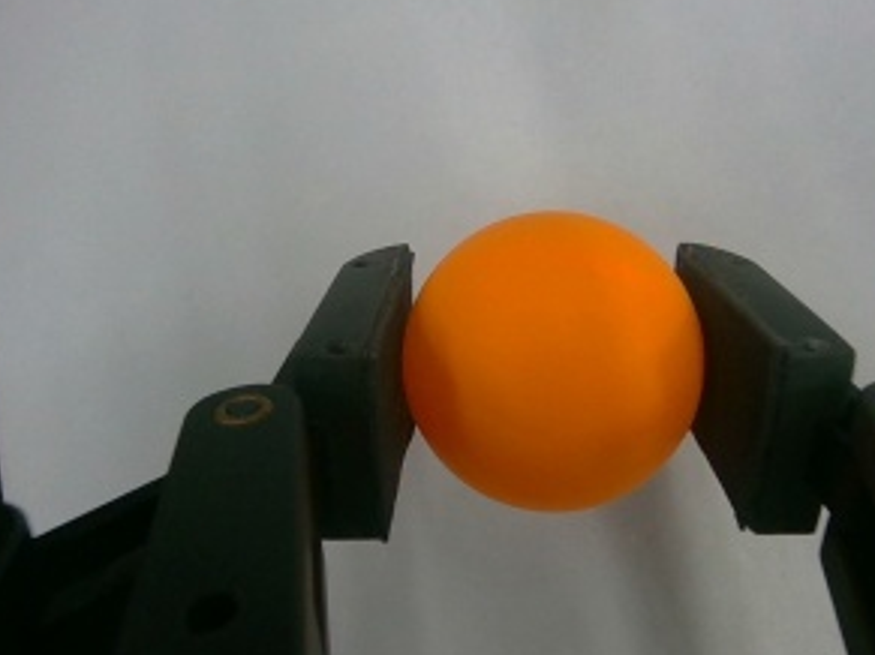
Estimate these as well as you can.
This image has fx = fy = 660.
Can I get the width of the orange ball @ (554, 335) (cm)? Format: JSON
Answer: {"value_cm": 4.2}
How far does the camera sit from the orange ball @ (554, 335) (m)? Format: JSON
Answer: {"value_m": 0.087}
